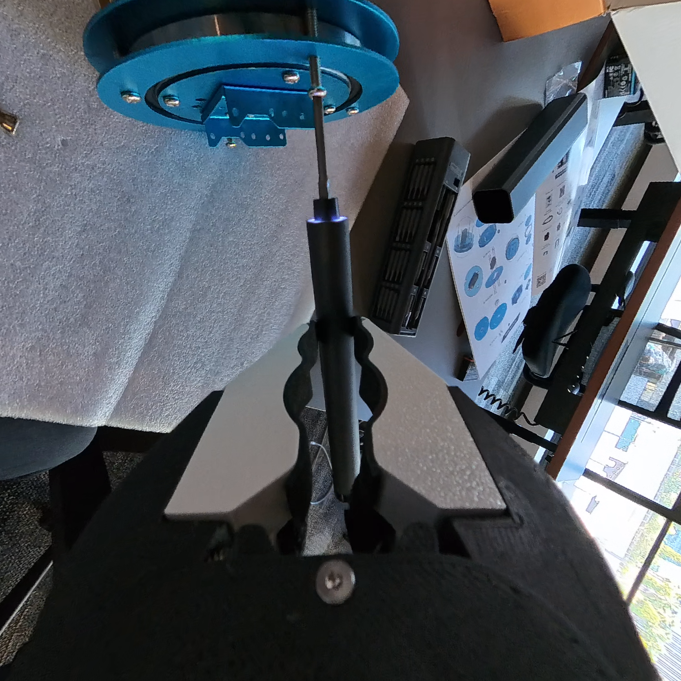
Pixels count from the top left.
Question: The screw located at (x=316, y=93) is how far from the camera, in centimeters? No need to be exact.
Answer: 11

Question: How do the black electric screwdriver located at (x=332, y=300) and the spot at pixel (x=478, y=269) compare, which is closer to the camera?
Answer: black electric screwdriver located at (x=332, y=300)

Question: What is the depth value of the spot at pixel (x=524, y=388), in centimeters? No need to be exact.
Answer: 293

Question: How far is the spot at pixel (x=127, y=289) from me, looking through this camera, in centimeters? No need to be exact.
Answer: 19

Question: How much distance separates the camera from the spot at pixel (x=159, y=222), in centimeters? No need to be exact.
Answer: 19

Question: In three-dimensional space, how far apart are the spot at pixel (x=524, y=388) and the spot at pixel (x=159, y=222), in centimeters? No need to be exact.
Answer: 329

